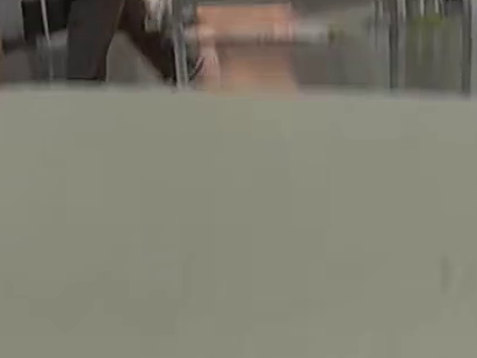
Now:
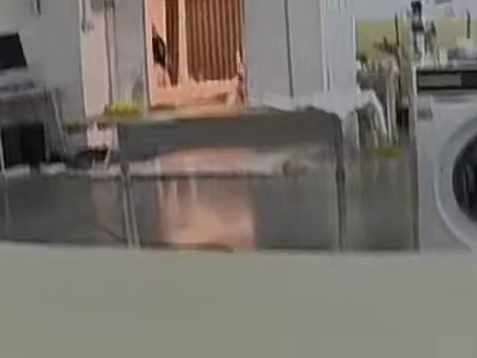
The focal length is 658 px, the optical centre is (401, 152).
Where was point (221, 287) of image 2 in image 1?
[290, 120]
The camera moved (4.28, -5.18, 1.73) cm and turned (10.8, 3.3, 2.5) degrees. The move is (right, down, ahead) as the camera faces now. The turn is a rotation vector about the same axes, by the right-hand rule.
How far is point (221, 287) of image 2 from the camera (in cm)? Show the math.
In image 1: (290, 120)
Lens distortion: too large to triangulate
Estimated depth ≈ 87.3 cm
